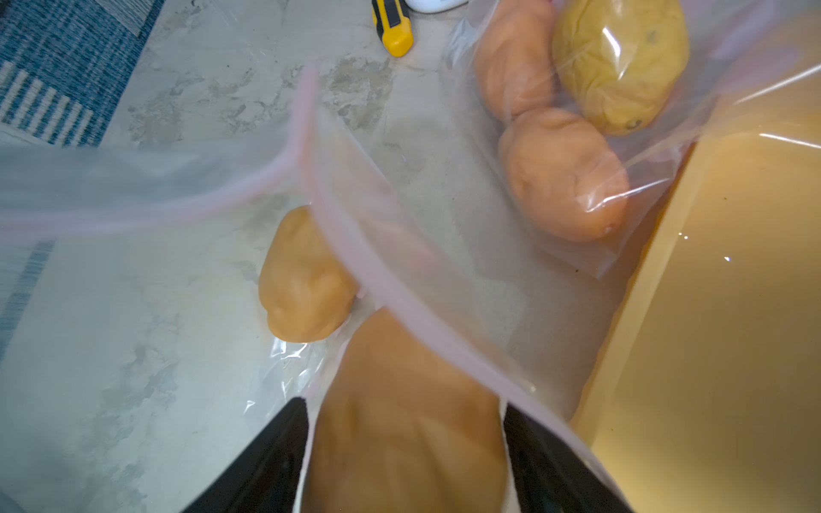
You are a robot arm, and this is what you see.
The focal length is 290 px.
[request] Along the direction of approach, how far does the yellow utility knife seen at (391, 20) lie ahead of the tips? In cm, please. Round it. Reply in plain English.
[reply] Counting only the direction the gripper points, the yellow utility knife seen at (391, 20) is ahead of the jaw tips by 30 cm.
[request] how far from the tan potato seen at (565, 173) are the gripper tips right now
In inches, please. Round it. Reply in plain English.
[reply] Right now, the tan potato seen at (565, 173) is 6 in from the gripper tips.
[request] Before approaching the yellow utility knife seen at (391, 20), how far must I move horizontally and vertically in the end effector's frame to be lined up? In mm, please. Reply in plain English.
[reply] To line the gripper up with the yellow utility knife seen at (391, 20) in its own frame, it should move 17 mm to the left and 156 mm up.
